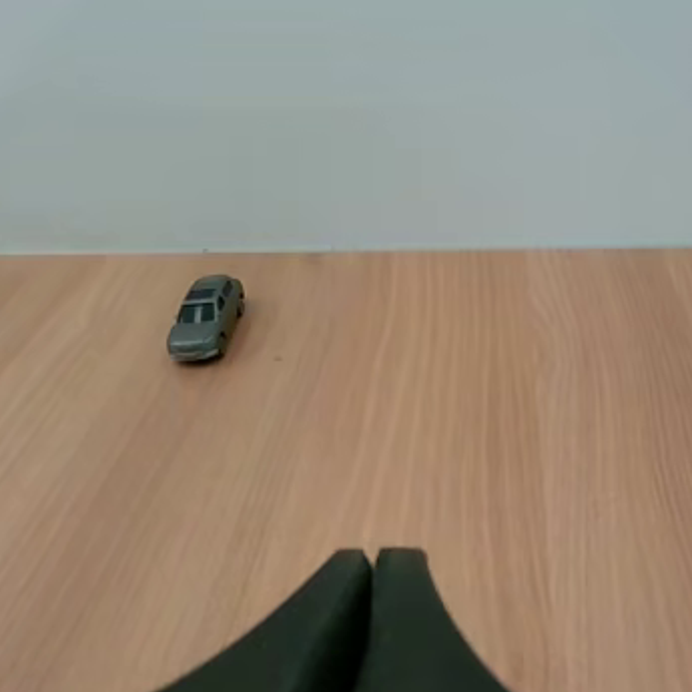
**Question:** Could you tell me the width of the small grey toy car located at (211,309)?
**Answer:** 0.028 meters or so.

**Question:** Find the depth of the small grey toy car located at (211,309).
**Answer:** 0.397 meters from the camera.

